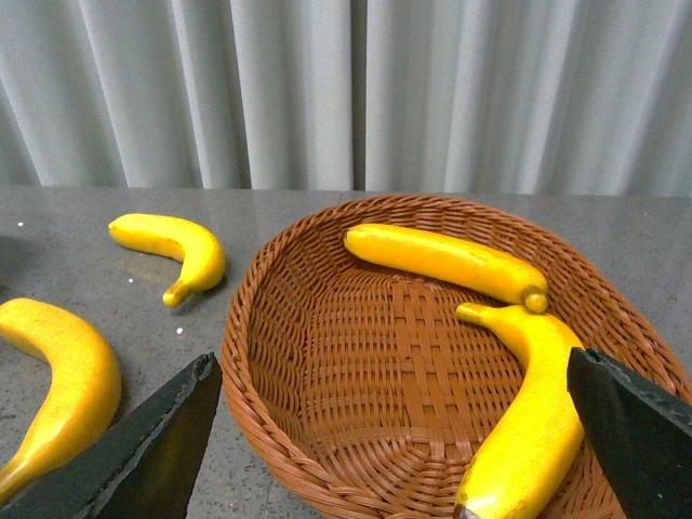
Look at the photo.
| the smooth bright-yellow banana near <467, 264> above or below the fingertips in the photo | above |
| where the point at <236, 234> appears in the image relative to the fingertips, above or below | above |
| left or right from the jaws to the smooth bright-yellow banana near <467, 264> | right |
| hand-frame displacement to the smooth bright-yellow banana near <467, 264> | right: 9.4 centimeters, then down: 11.4 centimeters, then forward: 24.2 centimeters |
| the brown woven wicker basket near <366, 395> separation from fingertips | 19.6 centimeters |
